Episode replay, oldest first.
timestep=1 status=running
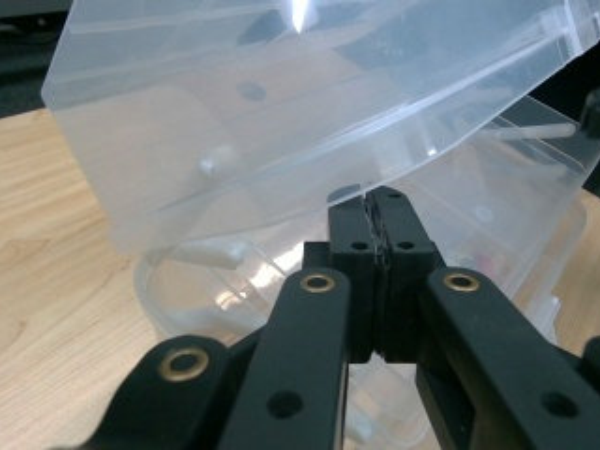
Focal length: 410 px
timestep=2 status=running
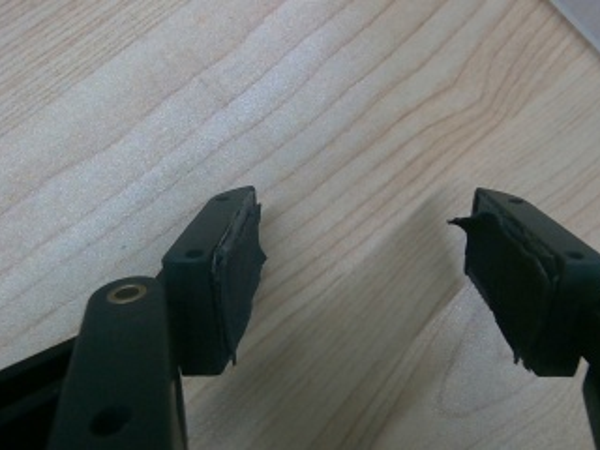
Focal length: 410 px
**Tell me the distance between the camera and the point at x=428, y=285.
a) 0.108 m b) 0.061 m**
a

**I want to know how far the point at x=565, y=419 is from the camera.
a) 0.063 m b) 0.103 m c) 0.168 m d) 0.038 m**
b

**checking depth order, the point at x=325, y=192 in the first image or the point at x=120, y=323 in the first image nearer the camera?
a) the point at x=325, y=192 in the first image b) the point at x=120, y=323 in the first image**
a

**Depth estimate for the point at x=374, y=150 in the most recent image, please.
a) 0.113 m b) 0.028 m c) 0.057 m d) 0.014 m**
a

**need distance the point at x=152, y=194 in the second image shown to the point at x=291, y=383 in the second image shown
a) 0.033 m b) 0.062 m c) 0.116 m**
b

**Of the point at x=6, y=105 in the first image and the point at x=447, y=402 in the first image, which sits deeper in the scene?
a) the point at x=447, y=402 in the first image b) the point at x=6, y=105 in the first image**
b

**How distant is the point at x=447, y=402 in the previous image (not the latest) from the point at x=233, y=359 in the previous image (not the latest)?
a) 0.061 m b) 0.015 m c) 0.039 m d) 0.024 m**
c

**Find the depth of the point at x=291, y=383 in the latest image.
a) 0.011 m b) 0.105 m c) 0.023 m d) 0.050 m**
b

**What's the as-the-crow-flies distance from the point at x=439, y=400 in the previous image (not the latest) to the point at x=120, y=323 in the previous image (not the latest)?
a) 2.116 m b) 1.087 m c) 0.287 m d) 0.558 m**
c

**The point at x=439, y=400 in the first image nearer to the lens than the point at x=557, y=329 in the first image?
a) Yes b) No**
a

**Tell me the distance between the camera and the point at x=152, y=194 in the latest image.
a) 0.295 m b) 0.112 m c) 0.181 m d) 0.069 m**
b

